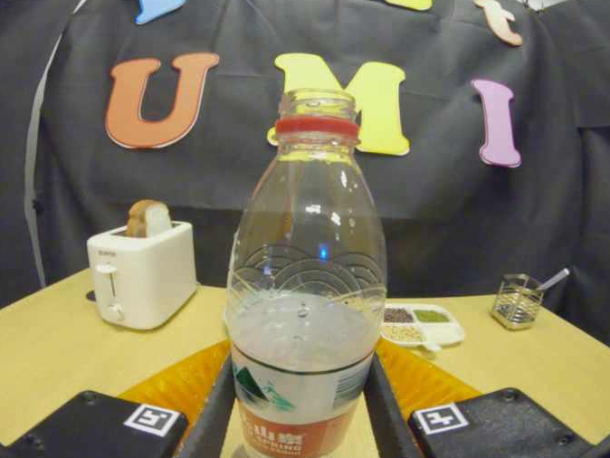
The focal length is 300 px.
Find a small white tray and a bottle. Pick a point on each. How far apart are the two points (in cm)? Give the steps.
Small white tray: at (441, 332), depth ≈ 43.6 cm
Bottle: at (309, 255), depth ≈ 8.8 cm
Difference in the image plane ≈ 30.6 cm
Depth difference = 43.6 - 8.8 = 34.8 cm
Distance = √(difference in the image plane² + depth difference²) = √(30.6² + 34.8²) = 46.3 cm
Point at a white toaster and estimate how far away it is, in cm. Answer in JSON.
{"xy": [139, 266], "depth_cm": 37.4}
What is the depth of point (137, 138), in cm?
61.6
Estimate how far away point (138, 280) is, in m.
0.38
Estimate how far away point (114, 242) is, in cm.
37.4
